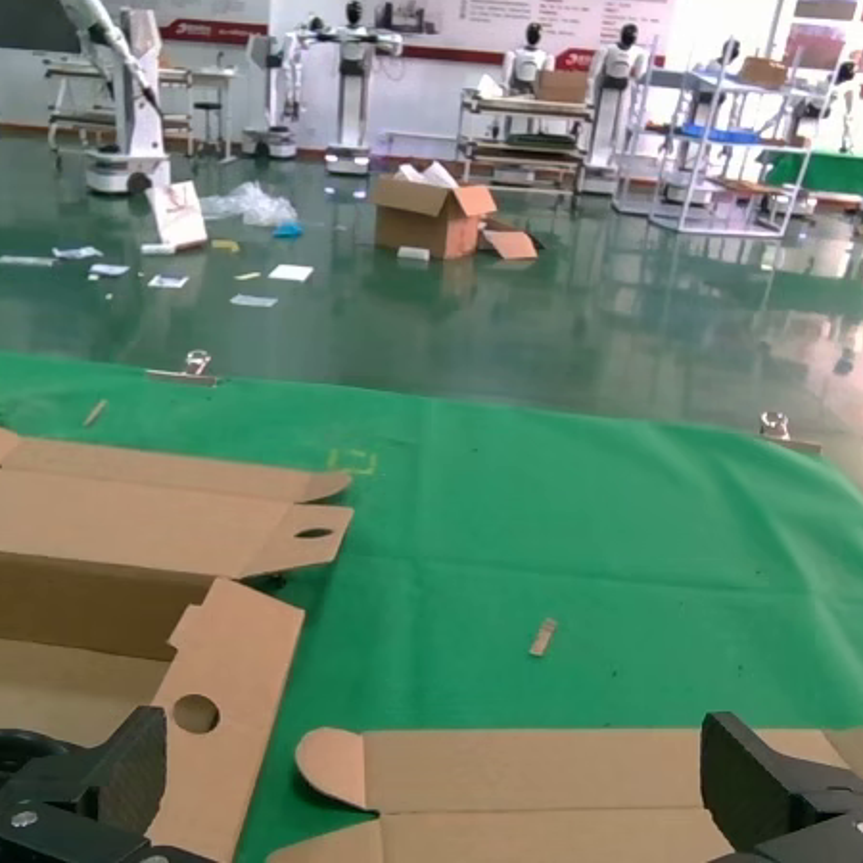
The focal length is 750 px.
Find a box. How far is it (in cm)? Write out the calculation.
Pixel: (434, 219)
Edges: (376, 214), (478, 224)
Size in the image = √((478 - 376)² + (224 - 214)²) = 102 px
Actual size ≈ 54.6 cm
Distance = focal length · actual size / size in the image = 750 · 54.6 / 102 = 401.5 cm
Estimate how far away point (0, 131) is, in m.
5.668
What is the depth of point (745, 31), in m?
4.983
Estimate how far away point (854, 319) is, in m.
3.600
